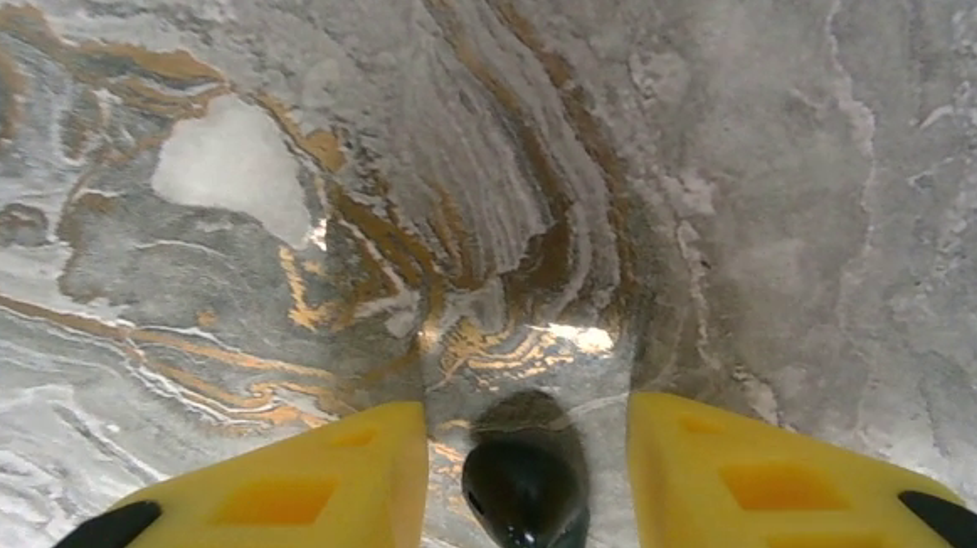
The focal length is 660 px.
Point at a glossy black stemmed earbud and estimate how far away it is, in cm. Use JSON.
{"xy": [525, 493], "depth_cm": 9.0}
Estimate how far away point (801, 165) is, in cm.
7.8
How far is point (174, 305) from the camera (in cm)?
9.2
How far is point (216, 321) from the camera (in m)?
0.093
